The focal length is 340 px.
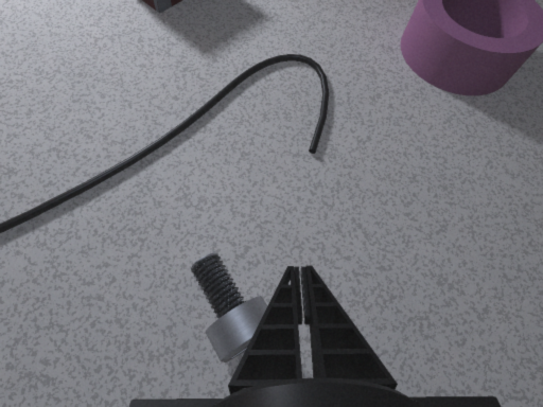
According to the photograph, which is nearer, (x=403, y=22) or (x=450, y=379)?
(x=450, y=379)

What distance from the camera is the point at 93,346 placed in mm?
206

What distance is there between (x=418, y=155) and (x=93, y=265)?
0.26m

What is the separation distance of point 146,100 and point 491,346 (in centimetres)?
31.5

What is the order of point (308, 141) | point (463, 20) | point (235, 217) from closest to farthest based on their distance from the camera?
1. point (235, 217)
2. point (308, 141)
3. point (463, 20)

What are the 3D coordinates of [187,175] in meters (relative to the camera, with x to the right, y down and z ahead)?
(-0.065, -0.022, 0.263)

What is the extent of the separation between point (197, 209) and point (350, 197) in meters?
0.12

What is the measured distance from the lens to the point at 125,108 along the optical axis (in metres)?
0.29

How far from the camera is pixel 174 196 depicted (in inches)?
10.02

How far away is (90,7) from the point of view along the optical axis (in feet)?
1.12

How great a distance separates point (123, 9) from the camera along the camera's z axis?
0.34 m

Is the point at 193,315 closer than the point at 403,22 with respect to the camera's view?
Yes

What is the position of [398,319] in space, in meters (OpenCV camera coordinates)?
(0.083, 0.076, 0.226)

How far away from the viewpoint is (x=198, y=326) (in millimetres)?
215

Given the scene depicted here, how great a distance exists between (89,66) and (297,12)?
211 millimetres

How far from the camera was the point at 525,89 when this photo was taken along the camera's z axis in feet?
1.08

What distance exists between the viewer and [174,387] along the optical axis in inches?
7.86
